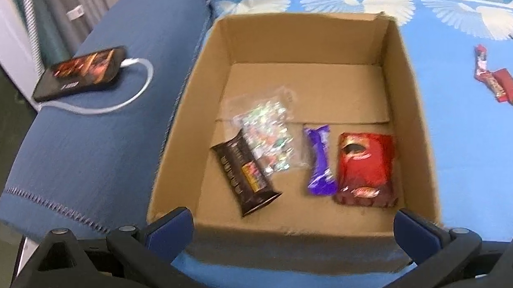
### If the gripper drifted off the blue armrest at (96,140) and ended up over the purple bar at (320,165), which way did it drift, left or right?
Right

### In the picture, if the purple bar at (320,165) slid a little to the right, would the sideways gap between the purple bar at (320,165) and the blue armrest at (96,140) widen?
Yes

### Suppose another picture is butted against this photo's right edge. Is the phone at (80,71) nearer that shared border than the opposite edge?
No

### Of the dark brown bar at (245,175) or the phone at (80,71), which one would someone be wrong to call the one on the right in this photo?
The phone

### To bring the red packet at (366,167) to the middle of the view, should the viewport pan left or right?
Right

